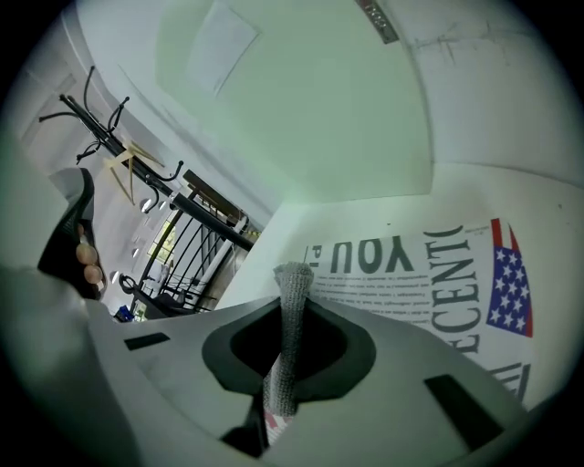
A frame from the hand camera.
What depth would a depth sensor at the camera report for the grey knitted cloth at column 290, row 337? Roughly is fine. approx. 8 cm
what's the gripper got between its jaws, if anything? a grey textured fabric strip
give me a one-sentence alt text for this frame Fisheye wrist view of a gripper in a pale, white-walled space, with a newspaper-style print and a stars-and-stripes pattern ahead and black metal railings off to the left.
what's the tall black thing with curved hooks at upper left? It looks like a coat rack.
